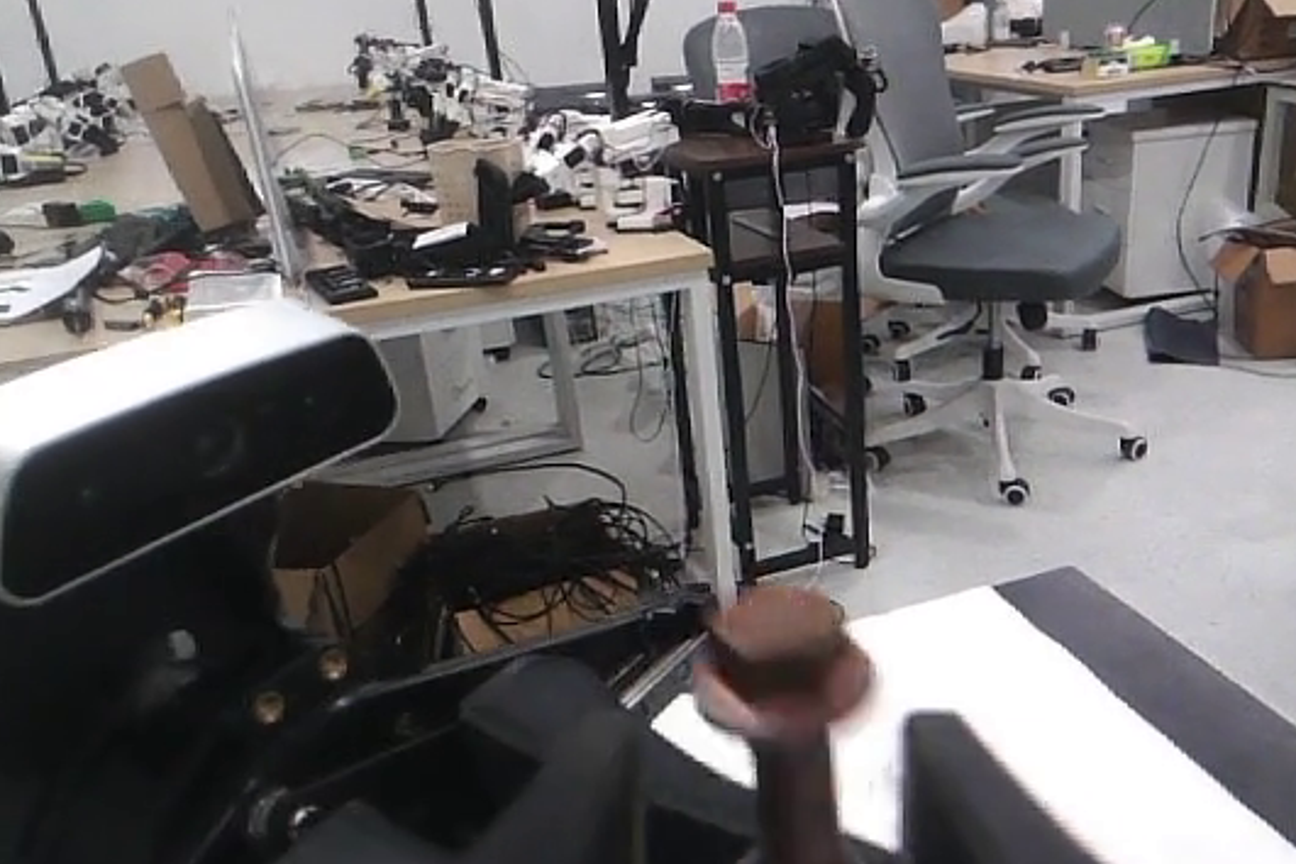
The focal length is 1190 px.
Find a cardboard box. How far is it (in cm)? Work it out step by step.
Position in the image: (1285, 294)
Opposite edges: (1285, 247), (1285, 357)
Apparent span = 357 - 247 = 110 px
True span ≈ 29.8 cm
Distance = focal length * true span / apparent span = 1190 * 29.8 / 110 = 322.4 cm
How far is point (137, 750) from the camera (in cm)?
20.1
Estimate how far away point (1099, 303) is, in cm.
379.7
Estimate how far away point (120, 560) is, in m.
0.183
